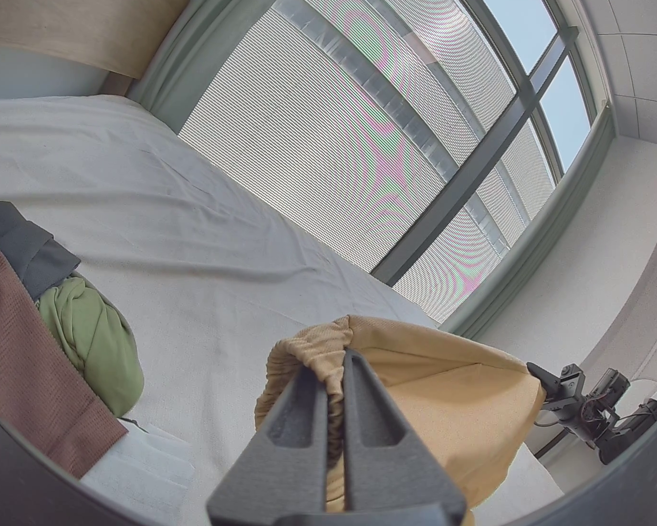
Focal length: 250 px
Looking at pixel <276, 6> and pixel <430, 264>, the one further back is pixel <430, 264>.
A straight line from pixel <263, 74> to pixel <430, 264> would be 142.0 centimeters long.
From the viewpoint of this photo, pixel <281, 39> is 77.2 centimeters away.
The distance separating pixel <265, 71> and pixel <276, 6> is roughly 30.7 centimeters.
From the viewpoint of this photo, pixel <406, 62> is 94.3 centimeters away.
